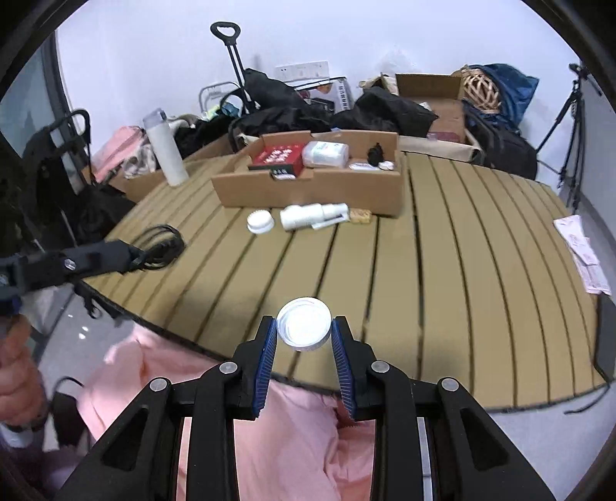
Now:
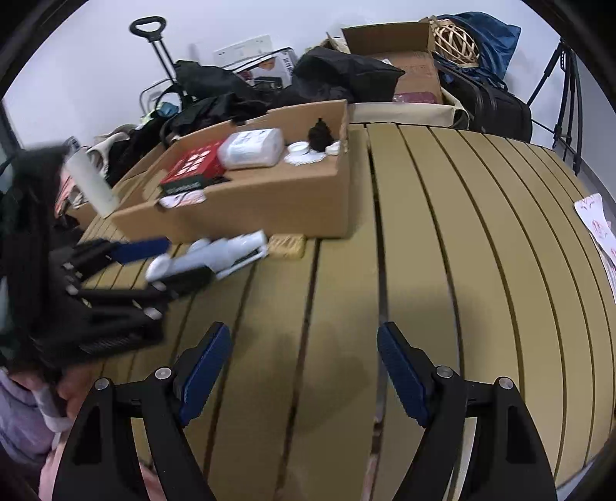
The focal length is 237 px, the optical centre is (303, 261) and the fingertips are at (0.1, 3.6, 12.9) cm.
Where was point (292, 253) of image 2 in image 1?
[365, 219]
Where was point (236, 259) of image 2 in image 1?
[327, 218]
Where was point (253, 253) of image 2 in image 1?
[339, 216]
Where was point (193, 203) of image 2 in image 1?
[293, 179]
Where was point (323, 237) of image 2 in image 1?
[382, 215]
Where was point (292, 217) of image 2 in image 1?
[364, 199]
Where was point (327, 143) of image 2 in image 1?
[380, 160]
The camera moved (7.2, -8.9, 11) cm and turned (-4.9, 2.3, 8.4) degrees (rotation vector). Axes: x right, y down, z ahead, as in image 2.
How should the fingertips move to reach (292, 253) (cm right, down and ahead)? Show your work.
In image 1: (365, 219)
Lens distortion: small
Corrected for the turn = (365, 219) rotated by (4.9, -2.3, -8.4) degrees = (348, 190)
Disparity in y = 190 - 253 = -63 px
Pixels from centre = 190 - 261 = -71 px
Depth = (focal length × move down - pixels from centre × move ahead) / disparity = (237 × (-8.9) - (-71) × 11) / (-63) = (-2109.3 - (-781)) / (-63) = -1328.3 / (-63) = 21.1 cm
Right of the camera = (x - centre x) × depth / focal length = (292 - 303) × 21.1 / 237 = -1.0 cm
Down from the camera = (y - centre y) × depth / focal length = (253 - 261) × 21.1 / 237 = -0.7 cm
Offset = (right, down, depth) - fingertips = (-1.0, -0.7, 21.1) - (0.1, 3.6, 12.9) = (-1.1, -4.3, 8.2) cm
Is that point where the fingertips would close? no
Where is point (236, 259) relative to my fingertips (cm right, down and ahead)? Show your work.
In image 1: (327, 218)
Lens distortion: small
Corrected for the turn = (327, 218) rotated by (4.9, -2.3, -8.4) degrees = (310, 194)
Disparity in x = 310 - 236 = 74 px
Pixels from centre = 310 - 303 = 7 px
Depth = (focal length × move right - pixels from centre × move ahead) / disparity = (237 × 7.2 - 7 × 11) / 74 = (1706.4 - 77) / 74 = 1629.4 / 74 = 22.0 cm
Right of the camera ≈ -6.5 cm
Down from the camera ≈ -0.3 cm
Offset = (right, down, depth) - fingertips = (-6.5, -0.3, 22.0) - (0.1, 3.6, 12.9) = (-6.6, -3.9, 9.1) cm
Is that point where the fingertips would close? no
